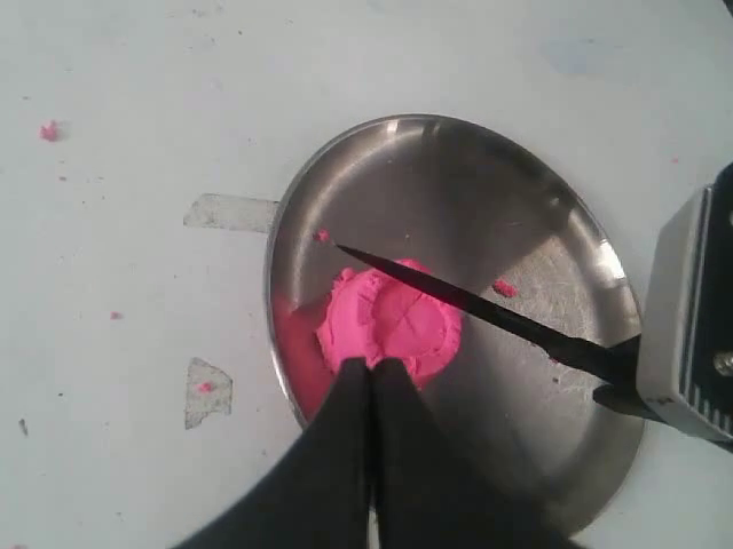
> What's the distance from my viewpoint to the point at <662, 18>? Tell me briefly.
61.8 centimeters.
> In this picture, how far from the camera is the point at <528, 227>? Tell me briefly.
Estimated at 39.2 centimeters.
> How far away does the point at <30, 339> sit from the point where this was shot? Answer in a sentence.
The point at <30, 339> sits about 24.3 centimeters away.
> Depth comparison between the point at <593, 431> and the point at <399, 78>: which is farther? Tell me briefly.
The point at <399, 78>.
